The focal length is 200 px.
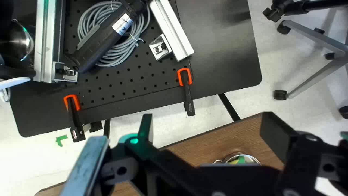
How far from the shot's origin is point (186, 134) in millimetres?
1236

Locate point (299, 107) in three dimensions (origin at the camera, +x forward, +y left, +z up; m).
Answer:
(1.168, -0.725, -0.053)

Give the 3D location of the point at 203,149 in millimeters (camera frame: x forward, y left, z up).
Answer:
(497, -71, -126)

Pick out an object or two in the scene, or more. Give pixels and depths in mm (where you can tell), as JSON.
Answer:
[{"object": "doll", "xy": [241, 159]}, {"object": "black pegboard table", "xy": [217, 54], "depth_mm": 466}]

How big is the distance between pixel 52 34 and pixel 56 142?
103.9cm

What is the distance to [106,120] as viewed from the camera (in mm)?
1187

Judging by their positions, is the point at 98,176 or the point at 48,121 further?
the point at 48,121

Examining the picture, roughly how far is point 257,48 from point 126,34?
0.92m

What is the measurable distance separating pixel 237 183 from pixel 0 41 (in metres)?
0.53

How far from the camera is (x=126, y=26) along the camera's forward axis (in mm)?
420

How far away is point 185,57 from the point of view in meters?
0.46

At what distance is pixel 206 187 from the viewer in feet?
0.23

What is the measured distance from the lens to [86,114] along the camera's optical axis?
19.27 inches

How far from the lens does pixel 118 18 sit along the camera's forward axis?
0.41m

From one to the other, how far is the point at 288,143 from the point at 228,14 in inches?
15.75

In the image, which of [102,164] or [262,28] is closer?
[102,164]

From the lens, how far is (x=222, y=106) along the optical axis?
120.8cm

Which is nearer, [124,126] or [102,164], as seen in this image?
[102,164]
